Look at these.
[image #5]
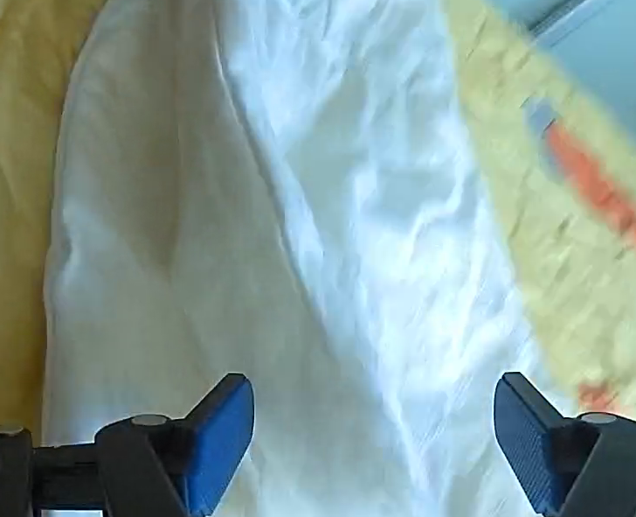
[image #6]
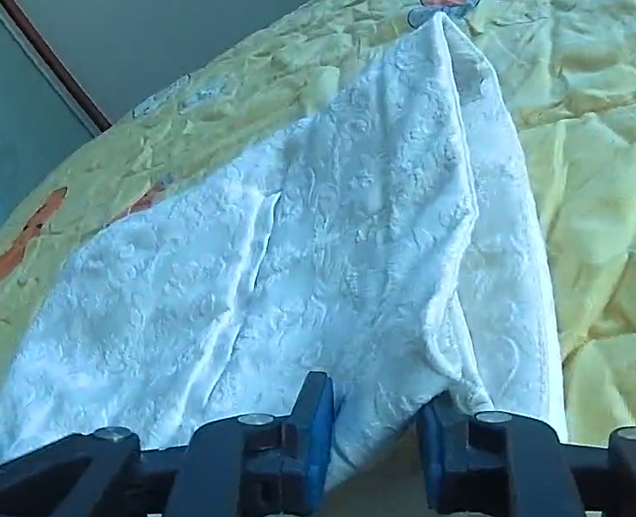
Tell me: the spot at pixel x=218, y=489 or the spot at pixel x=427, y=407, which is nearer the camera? The spot at pixel x=218, y=489 is closest.
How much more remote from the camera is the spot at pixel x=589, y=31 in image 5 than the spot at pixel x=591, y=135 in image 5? That's about 39.5 cm.
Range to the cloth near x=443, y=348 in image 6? About 12.1 cm from the camera.
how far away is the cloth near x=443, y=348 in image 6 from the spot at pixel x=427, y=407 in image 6 The distance is about 1.2 cm.
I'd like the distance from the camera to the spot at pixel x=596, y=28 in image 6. About 30.2 cm.
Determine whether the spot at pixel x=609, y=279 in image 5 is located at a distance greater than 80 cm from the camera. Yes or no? no
